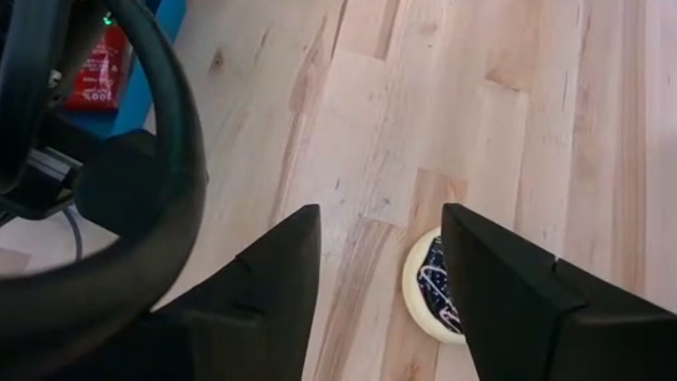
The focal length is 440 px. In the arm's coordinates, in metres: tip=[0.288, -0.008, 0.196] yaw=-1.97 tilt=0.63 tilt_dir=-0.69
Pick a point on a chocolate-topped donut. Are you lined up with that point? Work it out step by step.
Chocolate-topped donut: at (429, 287)
Where the gripper would land, going straight down: (301, 243)
Error right in the picture ≈ 0.083 m
Error up in the picture ≈ -0.030 m
Picture right, in the arm's axes = (cos(yaw), sin(yaw)) = (cos(-1.97), sin(-1.97)) = (-0.389, -0.921)
Picture up, in the arm's axes = (-sin(yaw), cos(yaw)) = (0.921, -0.389)
Move = error right * picture right + error up * picture up = 0.083 * (-0.389, -0.921) + (-0.030) * (0.921, -0.389) = (-0.060, -0.065) m
Target = tip + move = (0.288, -0.008) + (-0.060, -0.065) = (0.228, -0.073) m
Distance to move = sqrt((-0.060)^2 + (-0.065)^2) = 0.088 m
Lined up (within 0.02 m)? 0.088 >= 0.02, so no
